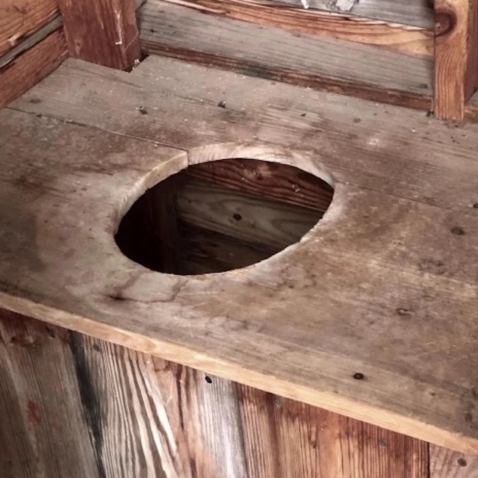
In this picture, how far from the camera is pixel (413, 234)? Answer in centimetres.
160.6cm.

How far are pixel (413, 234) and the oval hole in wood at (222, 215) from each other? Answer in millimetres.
461mm.

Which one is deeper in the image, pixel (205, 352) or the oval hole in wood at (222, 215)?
The oval hole in wood at (222, 215).

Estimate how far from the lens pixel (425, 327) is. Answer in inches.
59.3in.

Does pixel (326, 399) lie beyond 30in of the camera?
Yes.

